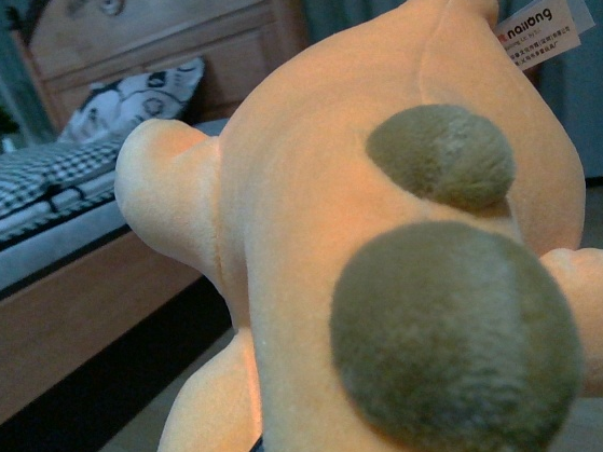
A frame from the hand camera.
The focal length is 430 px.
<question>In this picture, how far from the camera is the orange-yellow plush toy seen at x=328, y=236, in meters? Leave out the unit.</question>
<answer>0.064</answer>
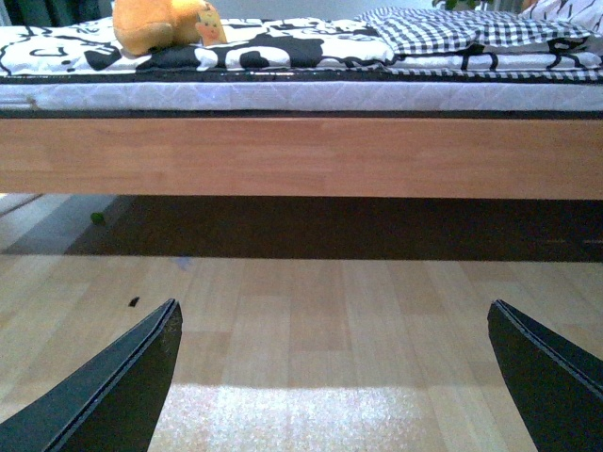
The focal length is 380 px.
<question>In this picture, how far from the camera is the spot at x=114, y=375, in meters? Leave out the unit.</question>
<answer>0.072</answer>
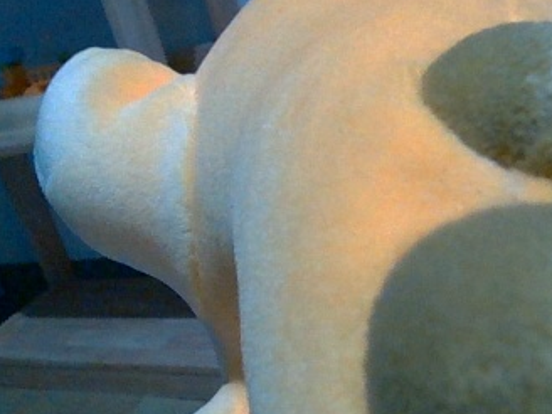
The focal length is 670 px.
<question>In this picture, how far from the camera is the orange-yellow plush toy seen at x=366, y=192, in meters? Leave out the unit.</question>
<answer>0.067</answer>
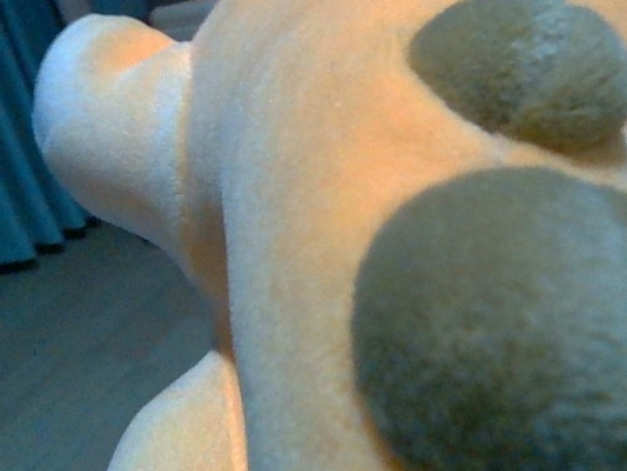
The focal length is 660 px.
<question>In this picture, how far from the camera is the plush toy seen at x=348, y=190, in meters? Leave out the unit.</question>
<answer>0.065</answer>
